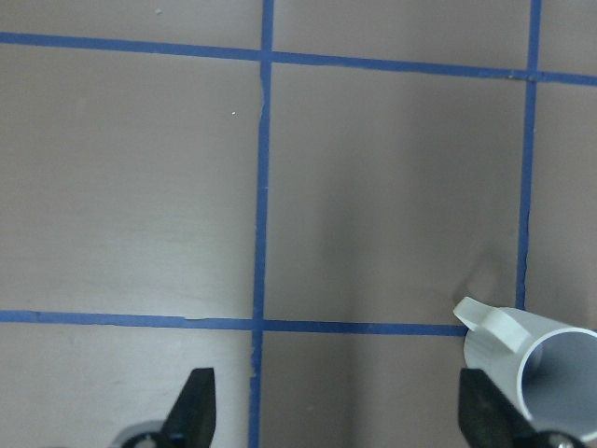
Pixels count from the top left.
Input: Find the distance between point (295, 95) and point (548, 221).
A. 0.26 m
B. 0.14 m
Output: A
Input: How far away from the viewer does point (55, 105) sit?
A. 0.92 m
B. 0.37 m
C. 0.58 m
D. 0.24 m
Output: B
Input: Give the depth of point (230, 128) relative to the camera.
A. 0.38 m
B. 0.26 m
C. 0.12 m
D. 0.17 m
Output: A
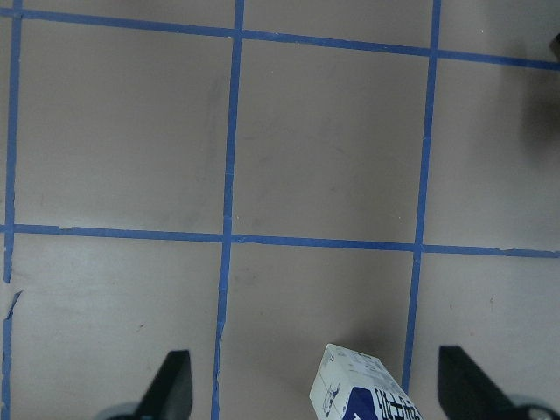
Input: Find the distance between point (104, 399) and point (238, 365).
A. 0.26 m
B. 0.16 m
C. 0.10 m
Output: B
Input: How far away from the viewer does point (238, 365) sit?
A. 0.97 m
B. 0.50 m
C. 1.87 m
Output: B
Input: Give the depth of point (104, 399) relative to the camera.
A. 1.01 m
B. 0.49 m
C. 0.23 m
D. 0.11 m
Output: B
